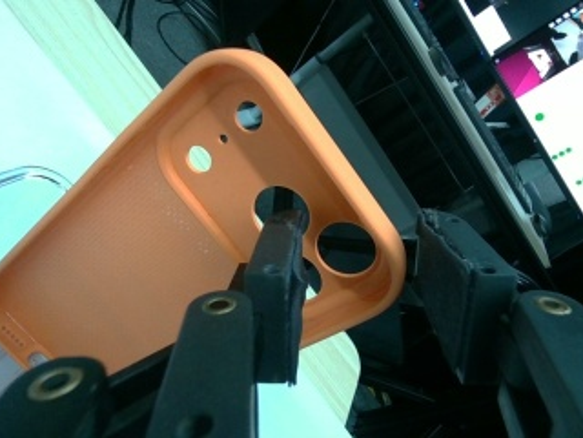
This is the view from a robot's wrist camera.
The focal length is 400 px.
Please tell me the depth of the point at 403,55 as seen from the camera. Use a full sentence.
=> The camera is separated from the point at 403,55 by 32.2 in.
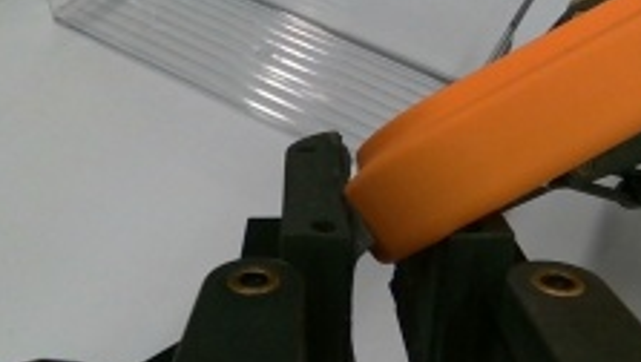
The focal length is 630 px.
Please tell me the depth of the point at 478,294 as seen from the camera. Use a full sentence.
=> The camera is separated from the point at 478,294 by 3.3 in.
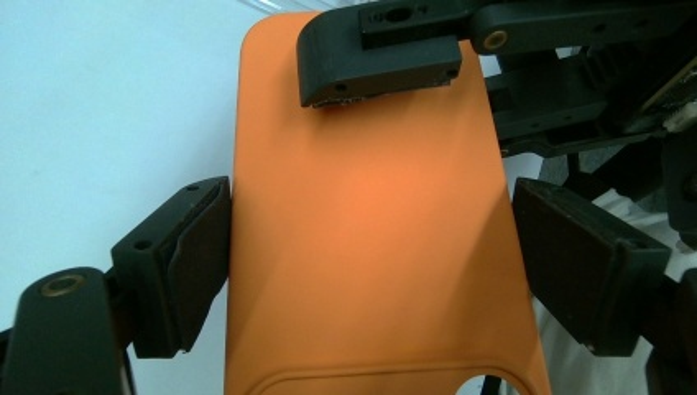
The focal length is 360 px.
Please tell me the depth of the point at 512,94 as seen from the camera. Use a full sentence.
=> The camera is separated from the point at 512,94 by 4.8 in.
